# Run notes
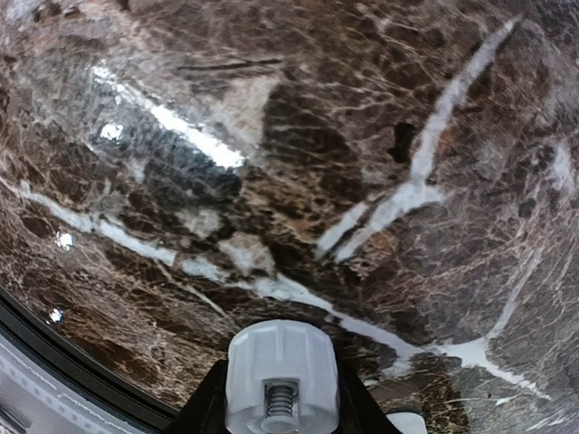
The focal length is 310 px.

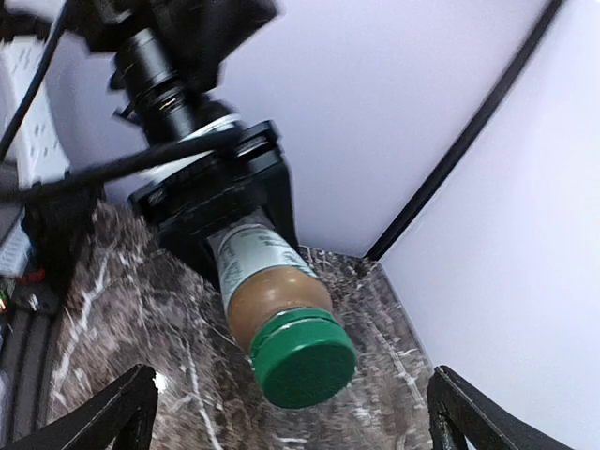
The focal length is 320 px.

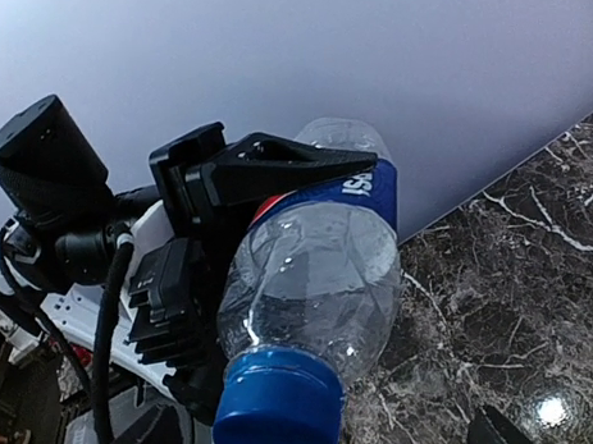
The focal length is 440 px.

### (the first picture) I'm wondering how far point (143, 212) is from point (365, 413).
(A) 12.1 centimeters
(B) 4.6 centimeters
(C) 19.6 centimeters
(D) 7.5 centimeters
D

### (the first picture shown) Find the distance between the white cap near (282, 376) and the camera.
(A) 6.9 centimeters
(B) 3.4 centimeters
A

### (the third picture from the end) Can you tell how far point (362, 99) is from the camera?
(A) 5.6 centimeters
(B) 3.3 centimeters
A

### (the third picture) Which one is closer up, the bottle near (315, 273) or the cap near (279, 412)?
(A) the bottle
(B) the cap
B

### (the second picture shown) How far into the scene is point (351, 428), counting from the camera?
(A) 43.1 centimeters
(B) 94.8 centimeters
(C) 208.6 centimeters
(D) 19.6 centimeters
A

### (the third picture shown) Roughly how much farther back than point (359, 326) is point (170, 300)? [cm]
2.1 centimeters

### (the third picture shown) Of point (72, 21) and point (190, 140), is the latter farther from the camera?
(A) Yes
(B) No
B

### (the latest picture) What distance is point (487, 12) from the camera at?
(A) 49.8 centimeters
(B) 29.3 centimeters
A

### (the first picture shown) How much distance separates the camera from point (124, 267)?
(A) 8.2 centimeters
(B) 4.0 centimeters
A

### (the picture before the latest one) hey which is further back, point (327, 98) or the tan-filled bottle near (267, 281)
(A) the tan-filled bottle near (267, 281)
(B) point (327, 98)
B

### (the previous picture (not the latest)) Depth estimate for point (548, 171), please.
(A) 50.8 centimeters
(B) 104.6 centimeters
A

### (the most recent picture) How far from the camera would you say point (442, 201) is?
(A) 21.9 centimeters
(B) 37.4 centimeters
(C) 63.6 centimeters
C

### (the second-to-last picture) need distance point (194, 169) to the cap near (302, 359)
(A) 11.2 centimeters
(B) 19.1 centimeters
A

